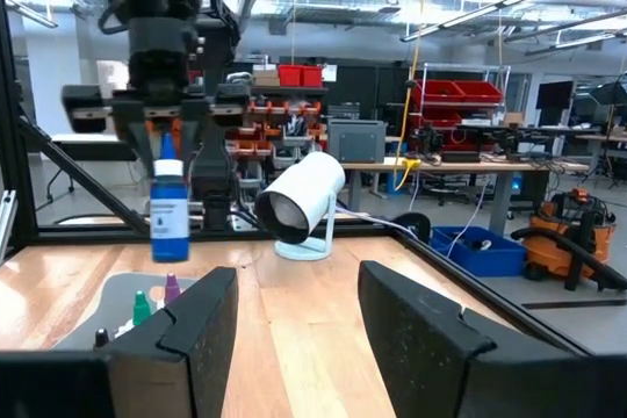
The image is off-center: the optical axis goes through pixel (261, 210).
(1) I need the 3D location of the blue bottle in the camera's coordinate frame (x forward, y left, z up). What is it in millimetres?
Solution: (327, 81, 12)
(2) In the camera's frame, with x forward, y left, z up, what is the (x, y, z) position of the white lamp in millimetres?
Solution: (559, -49, 13)
